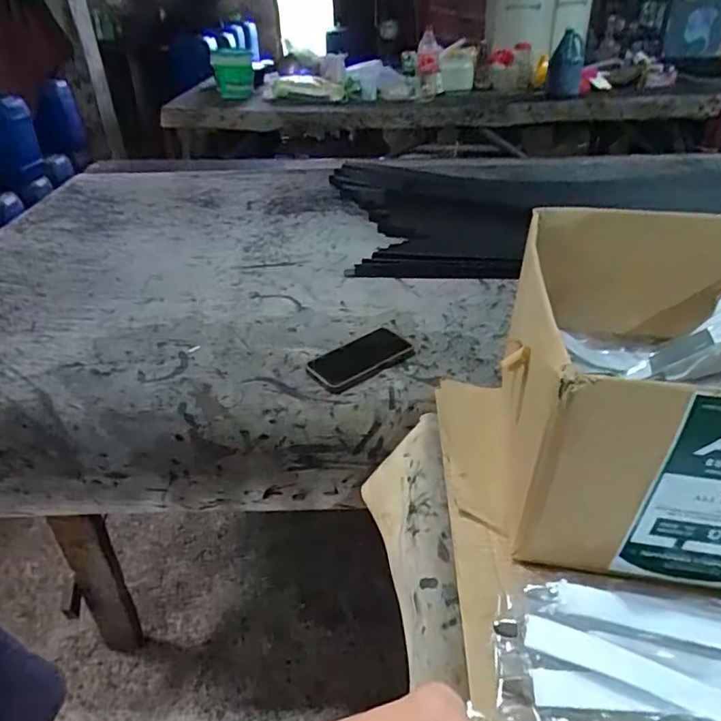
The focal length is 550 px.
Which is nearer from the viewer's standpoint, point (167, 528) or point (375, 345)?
point (375, 345)

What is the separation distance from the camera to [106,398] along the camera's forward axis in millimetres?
774

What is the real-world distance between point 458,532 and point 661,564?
0.626 feet

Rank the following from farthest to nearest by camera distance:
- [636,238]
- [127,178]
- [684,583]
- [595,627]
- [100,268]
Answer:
[127,178] → [100,268] → [636,238] → [684,583] → [595,627]

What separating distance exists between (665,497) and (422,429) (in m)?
0.31

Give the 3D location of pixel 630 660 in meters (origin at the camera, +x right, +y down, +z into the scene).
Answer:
(0.221, 0.246, 0.450)

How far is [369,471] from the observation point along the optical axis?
2.612ft

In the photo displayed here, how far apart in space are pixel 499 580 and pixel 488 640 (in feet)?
0.21

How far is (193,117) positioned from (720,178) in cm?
195.4

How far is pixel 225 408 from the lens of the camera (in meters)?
0.76

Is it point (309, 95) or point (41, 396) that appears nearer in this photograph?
point (41, 396)

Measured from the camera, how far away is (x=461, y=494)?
0.60m

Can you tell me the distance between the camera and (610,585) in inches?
20.20

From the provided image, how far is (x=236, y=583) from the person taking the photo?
4.596 feet

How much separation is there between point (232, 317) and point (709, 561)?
0.75 meters

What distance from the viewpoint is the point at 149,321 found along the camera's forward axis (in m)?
0.93

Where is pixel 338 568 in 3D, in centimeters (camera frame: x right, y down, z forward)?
(-5.7, 53.5, 141.3)

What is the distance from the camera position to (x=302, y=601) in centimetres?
134.3

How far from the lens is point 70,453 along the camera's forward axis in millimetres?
777

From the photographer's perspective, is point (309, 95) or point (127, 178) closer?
point (127, 178)

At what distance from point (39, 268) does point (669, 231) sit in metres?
1.12

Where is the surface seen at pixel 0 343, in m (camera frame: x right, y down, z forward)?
(-0.583, -0.027, 0.887)

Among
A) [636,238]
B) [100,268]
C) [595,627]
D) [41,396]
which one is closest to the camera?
[595,627]
